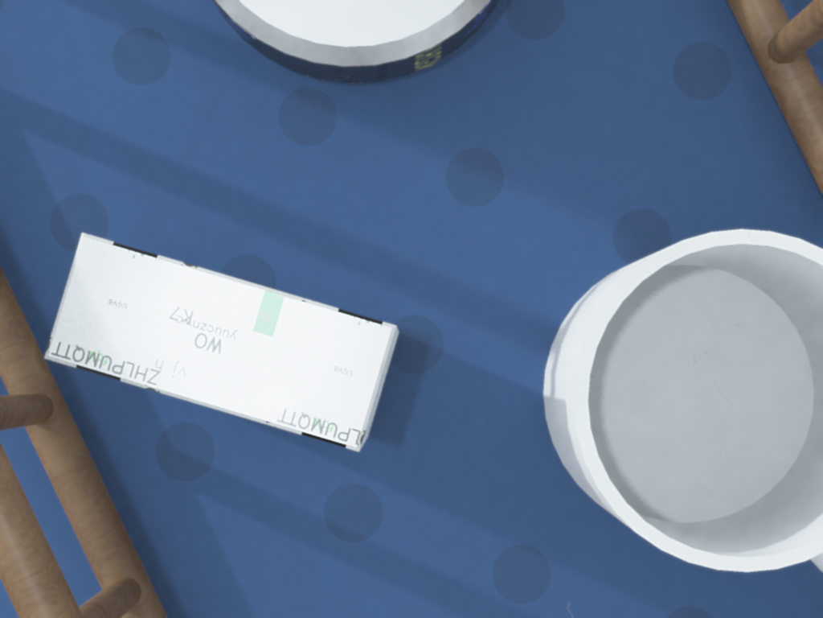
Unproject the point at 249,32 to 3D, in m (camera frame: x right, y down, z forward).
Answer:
(-0.039, -0.067, 0.427)

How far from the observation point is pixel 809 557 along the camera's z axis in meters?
0.37

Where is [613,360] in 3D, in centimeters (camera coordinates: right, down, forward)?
(5.2, 1.3, 45.1)

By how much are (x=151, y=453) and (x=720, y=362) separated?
0.486ft

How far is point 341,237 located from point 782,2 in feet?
0.42

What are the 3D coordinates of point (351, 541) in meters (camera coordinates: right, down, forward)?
(-0.015, 0.060, 0.454)

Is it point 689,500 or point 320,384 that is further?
point 689,500

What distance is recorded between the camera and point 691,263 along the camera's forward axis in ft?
1.46

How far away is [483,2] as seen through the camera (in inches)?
16.77

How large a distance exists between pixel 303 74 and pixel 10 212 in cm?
8.4

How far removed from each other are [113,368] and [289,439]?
8.8 centimetres

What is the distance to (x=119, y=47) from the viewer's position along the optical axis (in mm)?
457

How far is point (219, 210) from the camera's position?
45.6 centimetres

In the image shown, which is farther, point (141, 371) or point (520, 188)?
point (520, 188)

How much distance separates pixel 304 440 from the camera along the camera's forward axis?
1.491 feet

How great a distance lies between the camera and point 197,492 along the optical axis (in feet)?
1.49

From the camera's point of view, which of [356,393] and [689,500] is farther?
[689,500]

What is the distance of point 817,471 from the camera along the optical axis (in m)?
0.42

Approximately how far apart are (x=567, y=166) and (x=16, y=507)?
17.4 centimetres

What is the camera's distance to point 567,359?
400 millimetres

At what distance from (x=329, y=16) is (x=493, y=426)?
0.11m
